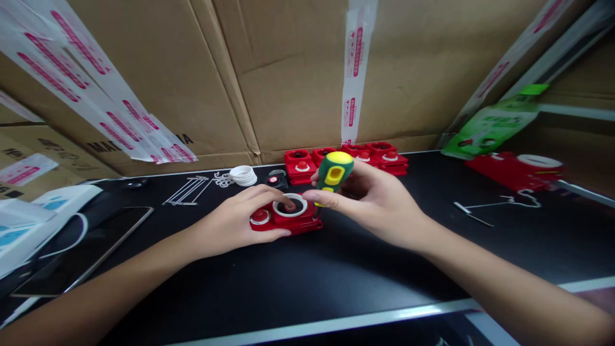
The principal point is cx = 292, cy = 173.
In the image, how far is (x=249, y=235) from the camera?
19.4 centimetres

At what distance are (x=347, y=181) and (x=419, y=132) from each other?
1.385 ft

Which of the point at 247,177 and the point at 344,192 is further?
the point at 247,177

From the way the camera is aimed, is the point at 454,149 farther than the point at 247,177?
Yes

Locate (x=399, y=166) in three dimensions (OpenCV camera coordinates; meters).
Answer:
(0.259, -0.021, 0.365)

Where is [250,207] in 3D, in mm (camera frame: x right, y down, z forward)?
(-55, 60, 197)

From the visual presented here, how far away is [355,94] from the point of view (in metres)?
0.331

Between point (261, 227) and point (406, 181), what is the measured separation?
34.7cm

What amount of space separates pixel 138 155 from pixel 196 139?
0.520 feet

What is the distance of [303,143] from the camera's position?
1.361 feet

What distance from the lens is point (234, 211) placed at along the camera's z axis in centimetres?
19.0

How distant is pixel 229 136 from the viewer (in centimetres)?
37.3

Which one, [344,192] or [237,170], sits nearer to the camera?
[344,192]

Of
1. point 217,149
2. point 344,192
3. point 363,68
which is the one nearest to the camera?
point 344,192

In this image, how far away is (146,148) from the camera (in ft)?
1.202

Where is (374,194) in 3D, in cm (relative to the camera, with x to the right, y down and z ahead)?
(7.7, 2.8, 14.1)

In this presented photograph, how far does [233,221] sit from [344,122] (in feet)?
1.224

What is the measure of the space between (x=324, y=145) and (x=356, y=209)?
1.058 feet

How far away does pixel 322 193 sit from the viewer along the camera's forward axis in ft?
0.474

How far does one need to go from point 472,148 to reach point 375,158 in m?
0.262

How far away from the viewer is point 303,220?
22.6 cm

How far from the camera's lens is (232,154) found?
418mm

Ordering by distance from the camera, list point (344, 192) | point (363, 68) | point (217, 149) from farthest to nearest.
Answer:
point (217, 149)
point (363, 68)
point (344, 192)
